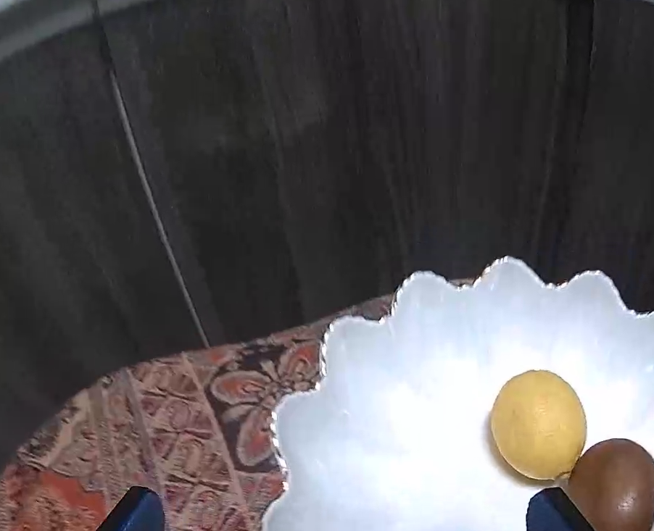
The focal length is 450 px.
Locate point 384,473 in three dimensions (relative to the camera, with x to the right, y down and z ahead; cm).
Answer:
(3.1, 11.2, 22.1)

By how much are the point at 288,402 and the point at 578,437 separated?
0.499 ft

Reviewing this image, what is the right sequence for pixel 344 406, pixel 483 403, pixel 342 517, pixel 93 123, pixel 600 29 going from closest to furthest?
pixel 342 517 < pixel 344 406 < pixel 483 403 < pixel 93 123 < pixel 600 29

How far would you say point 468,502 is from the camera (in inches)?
8.26

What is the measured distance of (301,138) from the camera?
0.376 metres

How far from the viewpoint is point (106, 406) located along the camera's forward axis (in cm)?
30.1

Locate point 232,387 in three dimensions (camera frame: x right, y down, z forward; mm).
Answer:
(-68, 85, 304)

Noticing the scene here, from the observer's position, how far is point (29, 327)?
352 millimetres

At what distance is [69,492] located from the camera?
0.241 meters

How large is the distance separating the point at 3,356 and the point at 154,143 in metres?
0.253

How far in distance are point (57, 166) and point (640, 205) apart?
1.752ft

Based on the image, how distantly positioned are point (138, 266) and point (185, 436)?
0.170 metres

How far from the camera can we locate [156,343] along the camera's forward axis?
42.3 cm

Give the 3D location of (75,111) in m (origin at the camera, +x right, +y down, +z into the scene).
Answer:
(-0.187, -0.127, 0.286)

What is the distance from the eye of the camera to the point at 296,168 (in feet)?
1.275

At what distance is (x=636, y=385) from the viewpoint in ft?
0.754

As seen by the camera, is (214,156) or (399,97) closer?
(214,156)

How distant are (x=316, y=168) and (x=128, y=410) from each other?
25.6cm

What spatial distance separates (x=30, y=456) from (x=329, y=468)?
0.246 m

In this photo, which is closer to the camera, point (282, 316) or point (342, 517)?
point (342, 517)

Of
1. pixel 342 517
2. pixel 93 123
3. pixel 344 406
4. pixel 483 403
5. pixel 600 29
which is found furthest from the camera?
pixel 600 29

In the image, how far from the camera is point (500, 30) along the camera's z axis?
37.8cm

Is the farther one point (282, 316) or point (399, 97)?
point (282, 316)
